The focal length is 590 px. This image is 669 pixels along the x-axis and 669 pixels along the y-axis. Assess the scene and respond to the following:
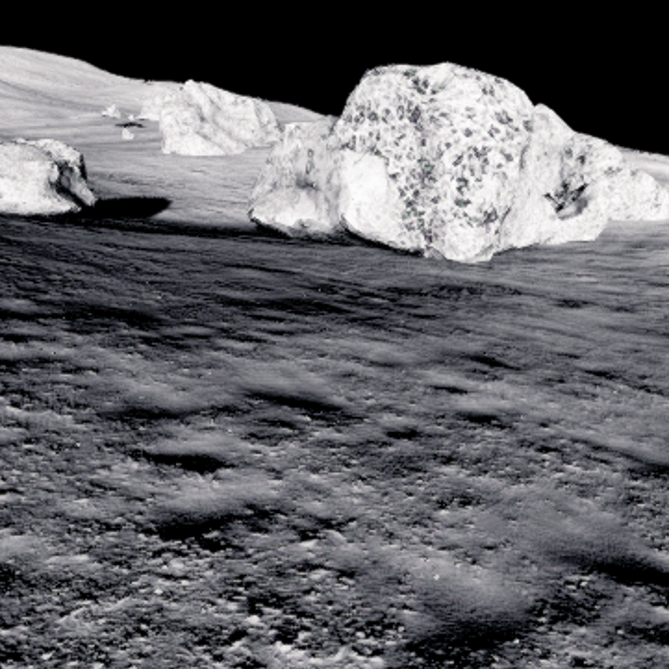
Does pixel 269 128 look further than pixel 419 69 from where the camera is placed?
Yes

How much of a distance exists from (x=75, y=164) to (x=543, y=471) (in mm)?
24640

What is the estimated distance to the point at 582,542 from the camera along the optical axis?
4886 millimetres

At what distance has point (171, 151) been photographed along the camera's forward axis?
66.5 m

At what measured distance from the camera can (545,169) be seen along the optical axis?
4163 cm

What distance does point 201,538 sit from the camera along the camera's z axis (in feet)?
14.7

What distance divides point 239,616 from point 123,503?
157 cm

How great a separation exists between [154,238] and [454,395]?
1564cm

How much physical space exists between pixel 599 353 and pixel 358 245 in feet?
56.6

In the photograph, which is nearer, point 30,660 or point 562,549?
point 30,660

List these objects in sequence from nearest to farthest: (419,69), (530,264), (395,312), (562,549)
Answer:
(562,549)
(395,312)
(419,69)
(530,264)

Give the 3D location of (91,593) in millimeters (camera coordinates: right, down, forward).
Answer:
(-1460, 1602, 3825)

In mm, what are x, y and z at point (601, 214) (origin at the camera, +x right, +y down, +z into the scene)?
(14874, -6686, 31408)

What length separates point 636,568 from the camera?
458cm

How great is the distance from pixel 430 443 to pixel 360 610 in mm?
2885

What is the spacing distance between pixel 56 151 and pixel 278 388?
862 inches

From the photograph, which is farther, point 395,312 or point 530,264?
point 530,264

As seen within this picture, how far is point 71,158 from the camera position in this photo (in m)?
25.7

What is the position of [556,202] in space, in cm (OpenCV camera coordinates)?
(1603, -940, 4097)

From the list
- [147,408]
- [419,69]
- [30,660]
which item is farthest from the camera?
[419,69]

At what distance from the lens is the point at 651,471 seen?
21.2ft

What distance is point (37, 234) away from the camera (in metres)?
18.0

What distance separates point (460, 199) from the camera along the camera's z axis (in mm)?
22288
